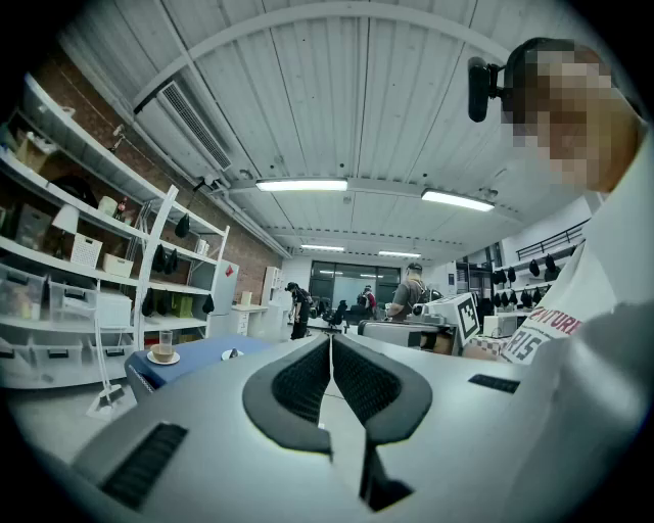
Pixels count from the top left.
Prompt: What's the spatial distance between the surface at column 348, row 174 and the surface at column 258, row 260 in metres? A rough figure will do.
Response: 3.3m

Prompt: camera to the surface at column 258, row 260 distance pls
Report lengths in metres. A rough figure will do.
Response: 4.1m

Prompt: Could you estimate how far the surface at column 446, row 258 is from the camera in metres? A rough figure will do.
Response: 4.8m

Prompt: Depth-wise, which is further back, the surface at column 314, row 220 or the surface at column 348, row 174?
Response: the surface at column 314, row 220

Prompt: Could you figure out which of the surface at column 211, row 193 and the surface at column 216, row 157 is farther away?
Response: the surface at column 211, row 193

